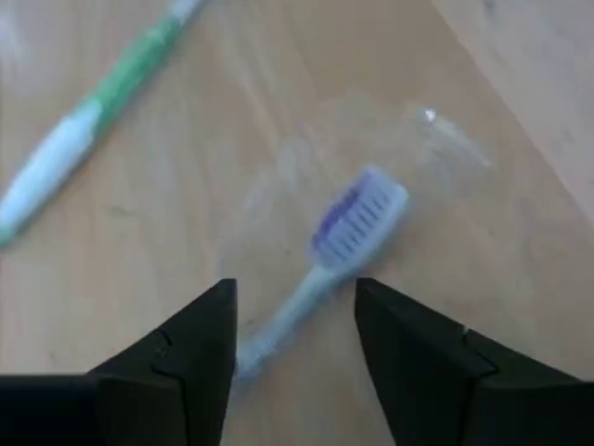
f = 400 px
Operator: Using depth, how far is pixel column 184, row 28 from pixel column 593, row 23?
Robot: 13.7cm.
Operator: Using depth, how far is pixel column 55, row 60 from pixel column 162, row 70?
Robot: 6.3cm.
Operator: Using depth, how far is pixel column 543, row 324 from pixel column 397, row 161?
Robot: 5.4cm.
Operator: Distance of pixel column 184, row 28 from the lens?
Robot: 16.2cm.
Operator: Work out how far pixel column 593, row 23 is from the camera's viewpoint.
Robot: 12.1cm.
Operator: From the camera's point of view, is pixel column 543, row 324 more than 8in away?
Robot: No.
